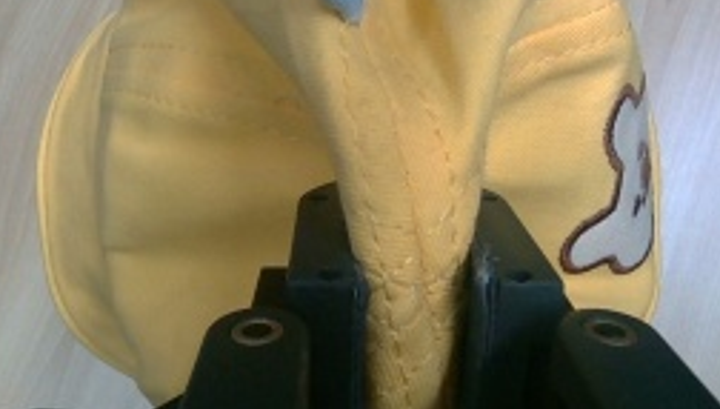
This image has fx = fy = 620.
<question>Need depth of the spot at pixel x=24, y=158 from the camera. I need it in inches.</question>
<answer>16.1 inches</answer>
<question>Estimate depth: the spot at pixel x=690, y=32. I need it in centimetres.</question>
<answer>39.5 centimetres</answer>
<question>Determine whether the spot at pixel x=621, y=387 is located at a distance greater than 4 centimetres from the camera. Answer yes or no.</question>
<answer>Yes</answer>
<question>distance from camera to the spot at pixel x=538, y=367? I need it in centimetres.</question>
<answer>8.2 centimetres</answer>
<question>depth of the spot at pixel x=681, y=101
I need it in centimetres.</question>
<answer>38.7 centimetres</answer>
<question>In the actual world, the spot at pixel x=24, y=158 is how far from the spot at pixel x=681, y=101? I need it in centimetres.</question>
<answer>42.5 centimetres</answer>
